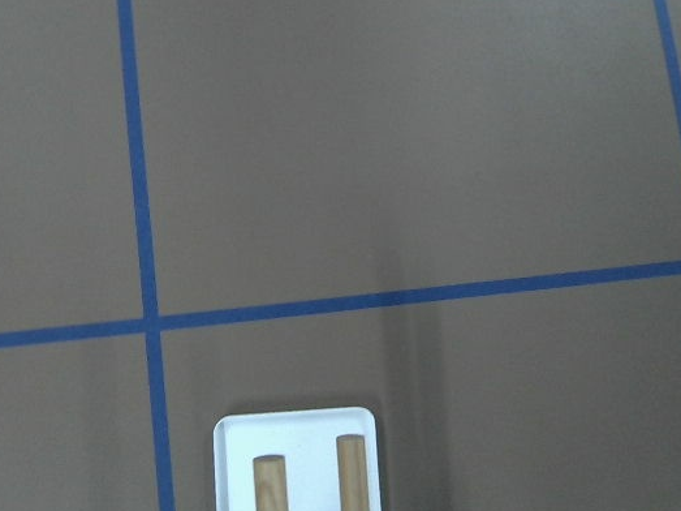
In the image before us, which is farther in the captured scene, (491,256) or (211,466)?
(491,256)

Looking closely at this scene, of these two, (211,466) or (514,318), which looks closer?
(211,466)

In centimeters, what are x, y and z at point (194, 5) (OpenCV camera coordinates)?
(-10.5, -17.9, 42.7)

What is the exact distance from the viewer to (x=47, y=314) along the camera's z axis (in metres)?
0.395

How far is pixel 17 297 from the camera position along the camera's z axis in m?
0.394

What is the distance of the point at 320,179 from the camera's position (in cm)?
42.5

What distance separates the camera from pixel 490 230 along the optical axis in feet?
1.427

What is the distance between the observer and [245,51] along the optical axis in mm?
427

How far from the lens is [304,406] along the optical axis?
1.342ft

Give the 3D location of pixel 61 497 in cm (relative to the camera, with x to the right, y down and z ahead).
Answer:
(-17.9, 15.5, 38.6)

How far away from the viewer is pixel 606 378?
1.424 ft

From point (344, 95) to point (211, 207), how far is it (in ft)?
0.408

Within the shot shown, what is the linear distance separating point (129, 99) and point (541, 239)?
1.007 feet

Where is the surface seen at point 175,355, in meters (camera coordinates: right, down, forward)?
(-0.110, 0.067, 0.403)

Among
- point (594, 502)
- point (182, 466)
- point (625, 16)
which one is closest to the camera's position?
point (182, 466)

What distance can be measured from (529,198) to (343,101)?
0.496 ft

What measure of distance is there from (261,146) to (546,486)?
30.5 centimetres

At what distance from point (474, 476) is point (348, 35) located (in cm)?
32.1

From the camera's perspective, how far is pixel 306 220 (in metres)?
0.421

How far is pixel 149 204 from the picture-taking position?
410 millimetres

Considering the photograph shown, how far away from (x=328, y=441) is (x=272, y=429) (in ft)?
0.125

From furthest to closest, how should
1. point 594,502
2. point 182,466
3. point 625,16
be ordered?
point 625,16 → point 594,502 → point 182,466
